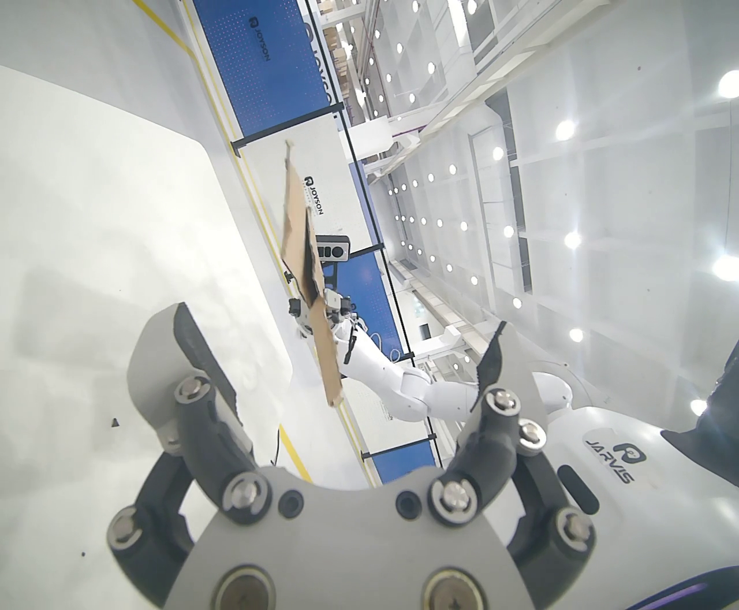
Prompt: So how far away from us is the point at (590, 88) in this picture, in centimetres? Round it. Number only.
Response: 300

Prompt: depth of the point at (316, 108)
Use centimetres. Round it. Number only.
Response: 261

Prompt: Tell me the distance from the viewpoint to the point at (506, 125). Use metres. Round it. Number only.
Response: 4.37

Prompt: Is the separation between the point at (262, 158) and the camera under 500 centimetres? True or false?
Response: True

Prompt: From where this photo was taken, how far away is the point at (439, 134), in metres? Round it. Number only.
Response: 5.89

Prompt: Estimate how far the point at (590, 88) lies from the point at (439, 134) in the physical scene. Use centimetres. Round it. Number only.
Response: 326

